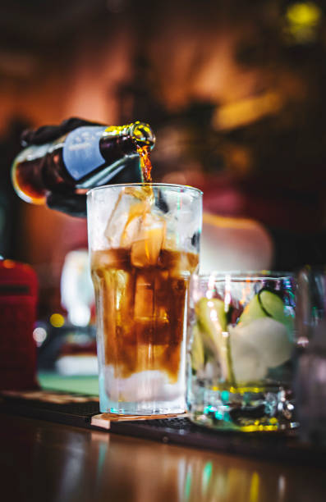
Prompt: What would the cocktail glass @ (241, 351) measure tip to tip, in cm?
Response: 9.5 cm

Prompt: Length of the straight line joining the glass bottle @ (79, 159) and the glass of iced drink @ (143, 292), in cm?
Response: 13.9 cm

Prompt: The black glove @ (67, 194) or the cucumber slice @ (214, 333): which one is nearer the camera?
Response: The cucumber slice

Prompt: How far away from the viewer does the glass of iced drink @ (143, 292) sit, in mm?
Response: 593 mm

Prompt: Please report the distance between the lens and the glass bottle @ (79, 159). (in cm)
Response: 67.4 cm

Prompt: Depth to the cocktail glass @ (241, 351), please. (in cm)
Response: 52.0 cm

